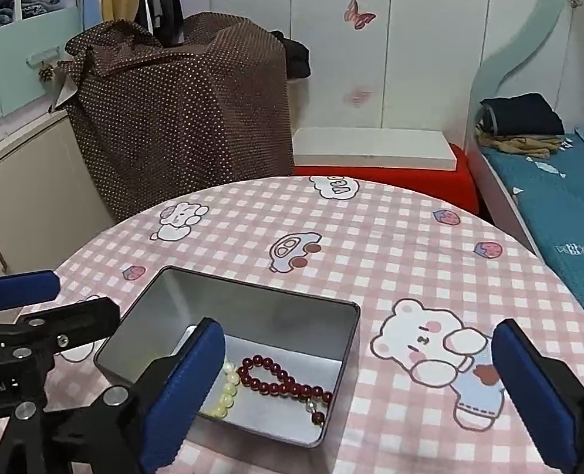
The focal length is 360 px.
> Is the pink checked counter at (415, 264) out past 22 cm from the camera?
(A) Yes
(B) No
A
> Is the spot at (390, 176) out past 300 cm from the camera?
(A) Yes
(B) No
B
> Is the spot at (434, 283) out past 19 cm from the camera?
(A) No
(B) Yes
B
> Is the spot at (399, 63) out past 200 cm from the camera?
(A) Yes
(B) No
B
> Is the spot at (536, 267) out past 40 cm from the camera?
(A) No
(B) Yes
A
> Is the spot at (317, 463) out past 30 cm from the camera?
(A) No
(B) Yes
A
